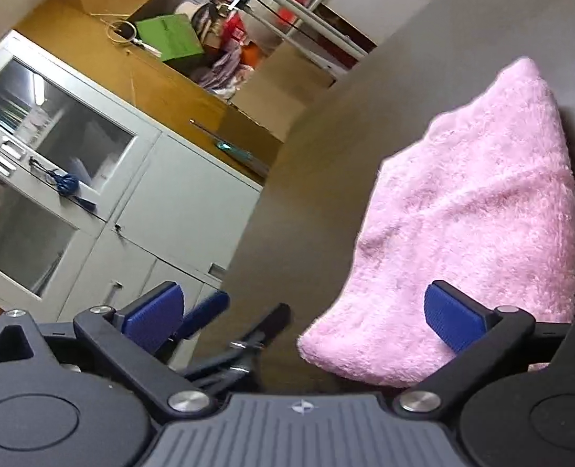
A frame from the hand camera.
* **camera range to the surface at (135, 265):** 117 cm
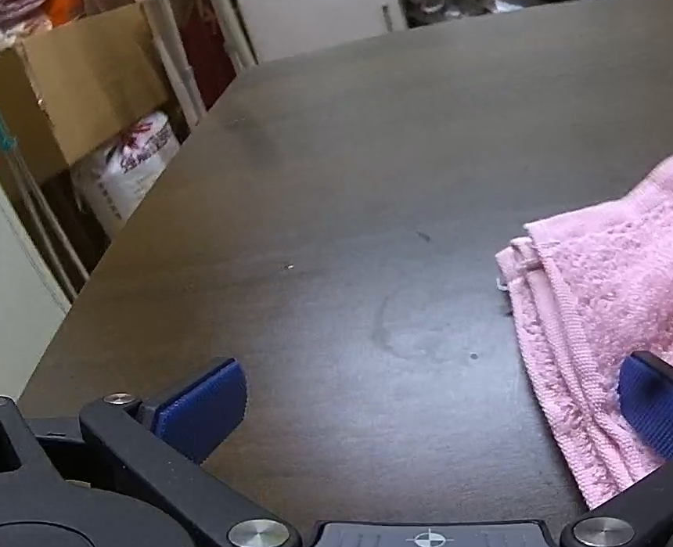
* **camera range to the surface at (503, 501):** 14 cm
